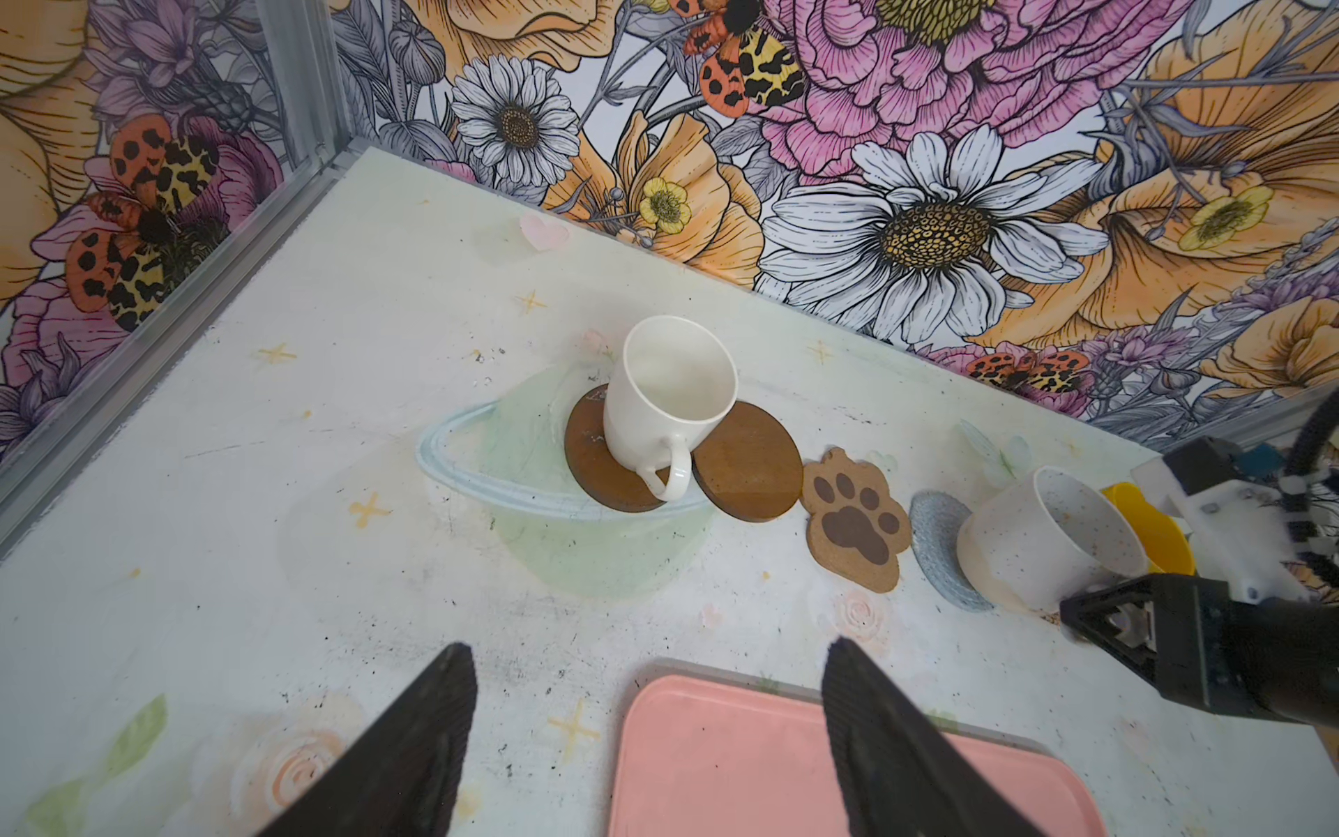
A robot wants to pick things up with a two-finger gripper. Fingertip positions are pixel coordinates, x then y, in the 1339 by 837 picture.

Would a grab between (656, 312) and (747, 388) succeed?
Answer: No

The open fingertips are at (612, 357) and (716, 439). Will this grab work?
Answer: Yes

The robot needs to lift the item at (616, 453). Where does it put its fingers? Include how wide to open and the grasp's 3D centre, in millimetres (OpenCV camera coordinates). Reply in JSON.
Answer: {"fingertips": [[603, 372], [716, 442]], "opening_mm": 90, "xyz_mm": [5, 2, 324]}

